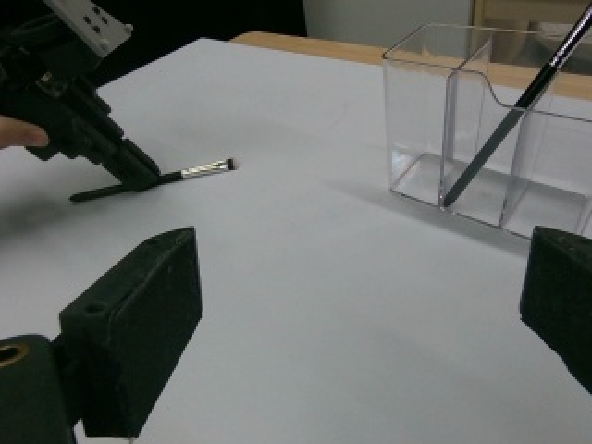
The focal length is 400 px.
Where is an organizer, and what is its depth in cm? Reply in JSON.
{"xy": [433, 113], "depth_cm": 23.4}
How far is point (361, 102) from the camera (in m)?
0.407
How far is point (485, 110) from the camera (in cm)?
21.0
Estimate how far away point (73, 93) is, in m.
0.302
